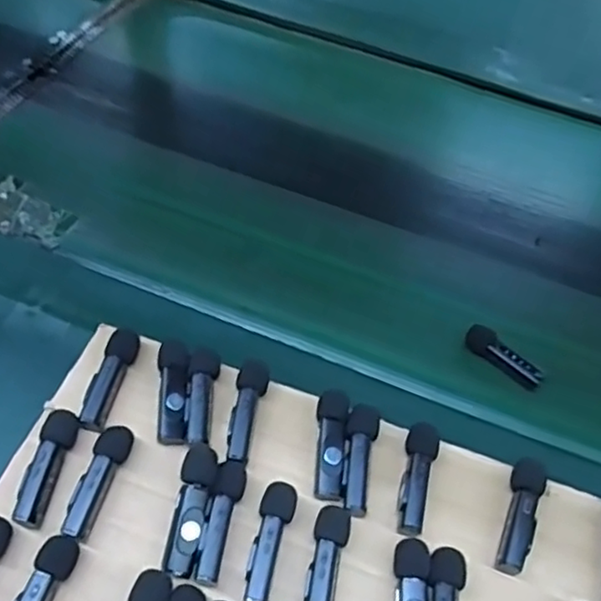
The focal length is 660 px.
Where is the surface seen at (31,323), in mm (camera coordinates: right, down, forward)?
(-196, 17, 486)

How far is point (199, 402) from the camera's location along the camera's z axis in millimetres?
393

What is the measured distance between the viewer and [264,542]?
34.5 cm

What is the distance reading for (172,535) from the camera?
1.129ft

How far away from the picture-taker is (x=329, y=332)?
52.6 cm

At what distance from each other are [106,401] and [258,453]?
9.6 cm

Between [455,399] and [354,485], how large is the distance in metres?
0.155

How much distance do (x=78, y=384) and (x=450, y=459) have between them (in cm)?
22.7

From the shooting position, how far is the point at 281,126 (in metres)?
1.010

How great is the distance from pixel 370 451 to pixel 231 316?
0.172 meters

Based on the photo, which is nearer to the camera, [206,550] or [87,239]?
[206,550]

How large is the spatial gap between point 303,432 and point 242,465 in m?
0.042

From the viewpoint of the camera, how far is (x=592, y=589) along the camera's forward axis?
1.141ft

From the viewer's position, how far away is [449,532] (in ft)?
1.184

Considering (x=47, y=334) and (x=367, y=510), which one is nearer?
(x=367, y=510)

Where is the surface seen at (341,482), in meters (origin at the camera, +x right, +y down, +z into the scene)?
(0.023, 0.103, 0.369)

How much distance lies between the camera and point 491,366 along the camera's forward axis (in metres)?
0.511

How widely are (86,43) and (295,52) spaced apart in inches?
13.72

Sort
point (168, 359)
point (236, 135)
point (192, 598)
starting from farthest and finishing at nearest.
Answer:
point (236, 135)
point (168, 359)
point (192, 598)

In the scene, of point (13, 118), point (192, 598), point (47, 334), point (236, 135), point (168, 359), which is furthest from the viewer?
point (236, 135)

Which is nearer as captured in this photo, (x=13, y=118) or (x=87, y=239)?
(x=87, y=239)

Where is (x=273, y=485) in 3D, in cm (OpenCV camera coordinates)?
(-1.5, 10.3, 36.5)

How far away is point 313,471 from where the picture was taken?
1.239 ft
